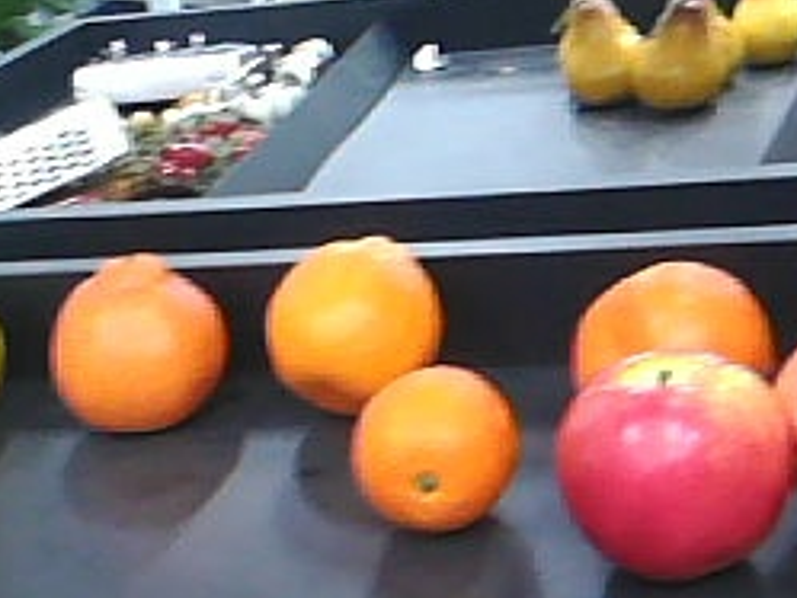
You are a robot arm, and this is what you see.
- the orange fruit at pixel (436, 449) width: 7.4 cm
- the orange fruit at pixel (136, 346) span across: 9.6 cm
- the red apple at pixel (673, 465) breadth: 9.3 cm
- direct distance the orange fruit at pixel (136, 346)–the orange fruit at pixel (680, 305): 29.4 cm
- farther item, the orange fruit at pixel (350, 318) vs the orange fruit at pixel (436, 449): The orange fruit at pixel (350, 318)
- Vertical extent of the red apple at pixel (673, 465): 8.3 cm
